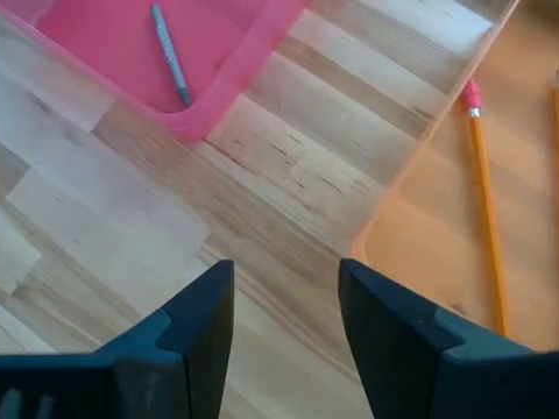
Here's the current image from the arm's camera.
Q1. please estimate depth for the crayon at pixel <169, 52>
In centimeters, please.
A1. 27.9 centimeters

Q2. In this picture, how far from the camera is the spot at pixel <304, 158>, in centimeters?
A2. 27.5 centimeters

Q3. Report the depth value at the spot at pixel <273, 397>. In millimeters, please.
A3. 244 millimeters

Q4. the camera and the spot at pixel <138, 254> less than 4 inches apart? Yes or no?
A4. No

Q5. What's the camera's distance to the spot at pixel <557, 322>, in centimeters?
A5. 26.5 centimeters

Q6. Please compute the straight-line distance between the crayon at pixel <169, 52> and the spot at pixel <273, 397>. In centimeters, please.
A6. 25.5 centimeters

